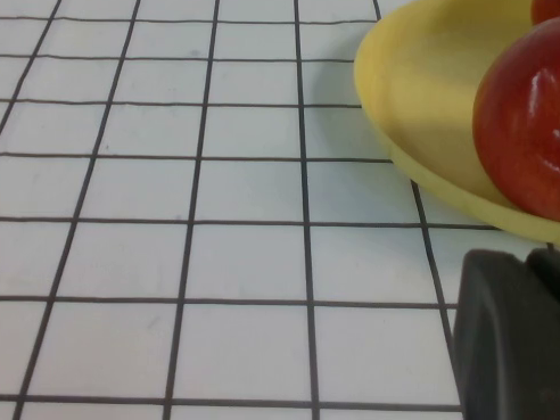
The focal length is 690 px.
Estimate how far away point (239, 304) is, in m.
0.258
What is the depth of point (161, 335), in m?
0.249
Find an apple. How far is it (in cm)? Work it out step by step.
Pixel: (552, 130)
Opposite edges: (546, 22), (546, 217)
Span in pixels = 217 - 22 = 195 px
Actual span ≈ 7.3 cm
Depth = focal length × actual span / span in pixels = 690 × 7.3 / 195 = 25.8 cm
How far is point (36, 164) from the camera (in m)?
0.319
